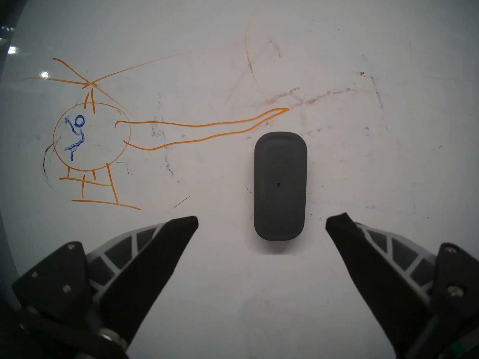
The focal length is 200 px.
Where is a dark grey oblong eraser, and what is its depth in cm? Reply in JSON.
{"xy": [281, 152], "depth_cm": 21.7}
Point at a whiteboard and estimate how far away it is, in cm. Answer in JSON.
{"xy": [394, 70], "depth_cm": 23.5}
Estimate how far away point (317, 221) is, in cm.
25.4
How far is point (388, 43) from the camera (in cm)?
23.1
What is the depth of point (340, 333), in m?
0.28
